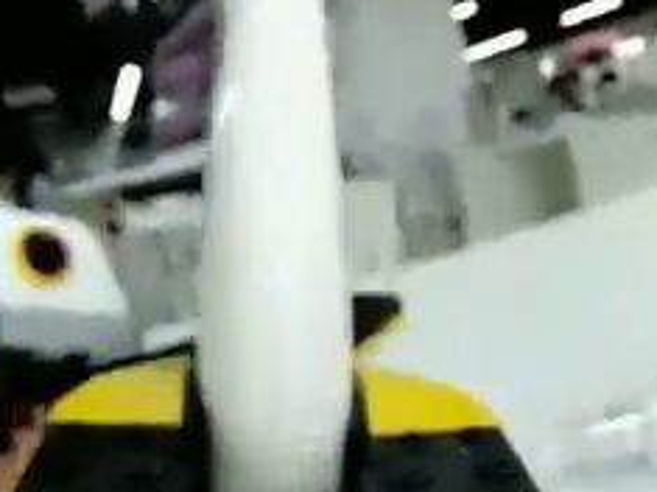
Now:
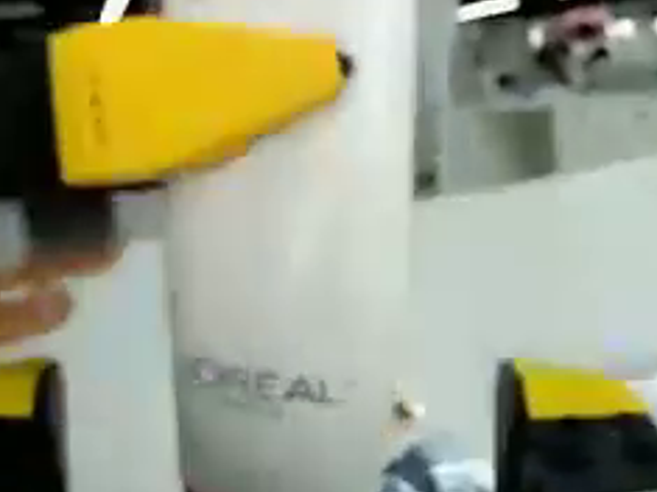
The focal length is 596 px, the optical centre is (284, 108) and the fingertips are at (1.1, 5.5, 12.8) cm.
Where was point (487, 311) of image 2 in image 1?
[482, 368]
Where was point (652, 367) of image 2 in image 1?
[623, 408]
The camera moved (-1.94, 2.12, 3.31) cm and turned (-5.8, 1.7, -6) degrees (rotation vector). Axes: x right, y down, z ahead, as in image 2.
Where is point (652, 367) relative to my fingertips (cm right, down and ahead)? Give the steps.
In image 1: (623, 408)
Lens distortion: too large to triangulate
Depth ≈ 17.6 cm
Right of the camera ≈ 13.7 cm
Down from the camera ≈ 9.7 cm
Offset = (right, down, depth) − fingertips = (13.7, 9.7, 17.6) − (1.1, 5.5, 12.8) = (12.6, 4.2, 4.8) cm
Is that point where the fingertips would close? no
